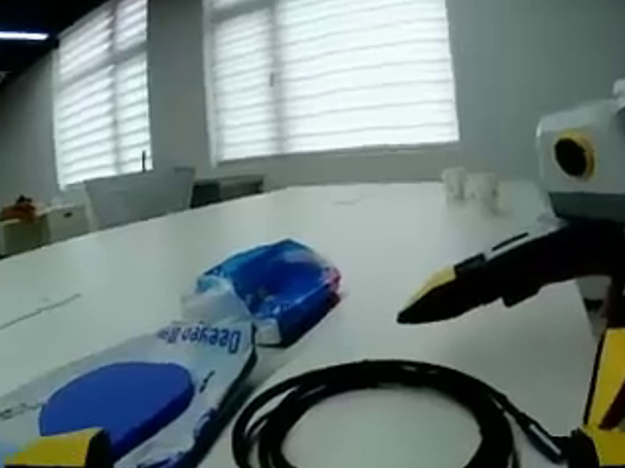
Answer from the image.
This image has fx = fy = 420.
- How far into the scene is the surface at <74, 281>, counting from the camera?
[A] 6.9 cm
[B] 13.9 cm
[C] 56.7 cm
[D] 28.0 cm
- [C] 56.7 cm
- Which is nearest the camera out of the surface at <515, 393> and the surface at <351, 139>?
[A] the surface at <515, 393>
[B] the surface at <351, 139>
- [A] the surface at <515, 393>
- Can you tell me whether the surface at <525, 316> or the surface at <540, 421> is closer to the camera?
[A] the surface at <525, 316>
[B] the surface at <540, 421>
- [B] the surface at <540, 421>
- Is it more than 440 cm from the camera to the surface at <230, 89>?
[A] No
[B] Yes
- [A] No
- What's the distance to the surface at <360, 50> from the camera position?
[A] 485.7 cm
[B] 252.7 cm
- [B] 252.7 cm
- How far do you reckon the surface at <230, 89> is from the surface at <540, 421>?
[A] 559.6 cm
[B] 329.1 cm
[C] 1618.1 cm
[D] 951.5 cm
- [B] 329.1 cm
